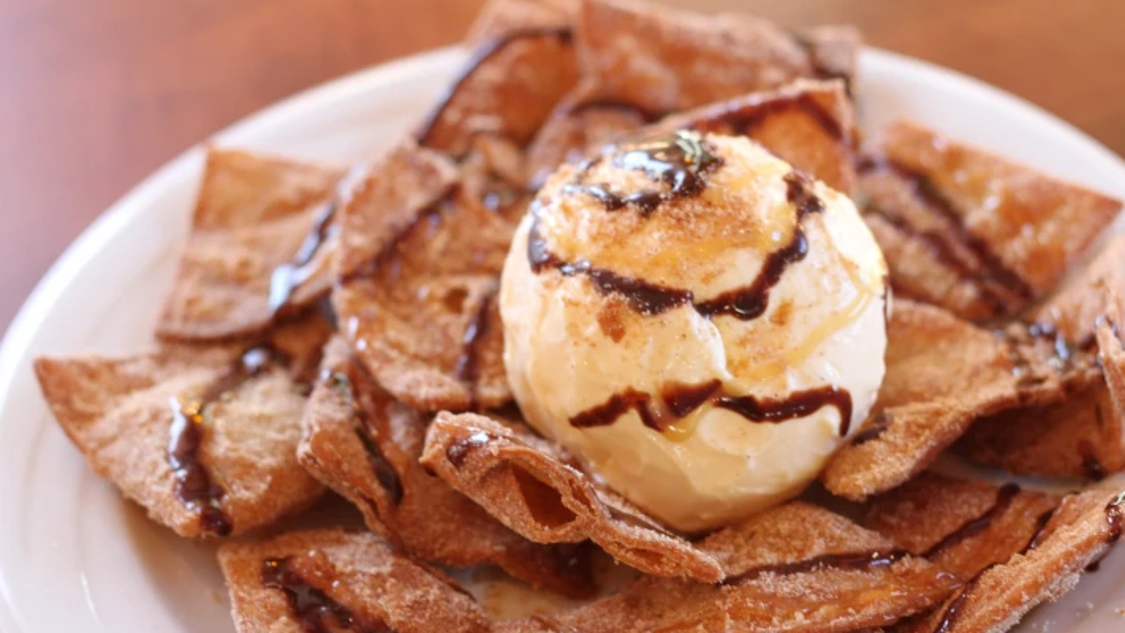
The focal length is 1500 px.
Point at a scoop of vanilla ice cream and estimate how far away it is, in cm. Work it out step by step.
Position in the image: (693, 325)
Edge pixels: (548, 185), (833, 451)
Apparent size = √((833 - 548)² + (451 - 185)²) = 390 px
Actual size ≈ 6.9 cm
Depth = focal length × actual size / apparent size = 1500 × 6.9 / 390 = 26.5 cm
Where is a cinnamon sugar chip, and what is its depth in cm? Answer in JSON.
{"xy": [746, 606], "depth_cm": 24.9}
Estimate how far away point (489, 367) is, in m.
0.29
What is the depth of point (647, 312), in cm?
25.9
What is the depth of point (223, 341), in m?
0.31
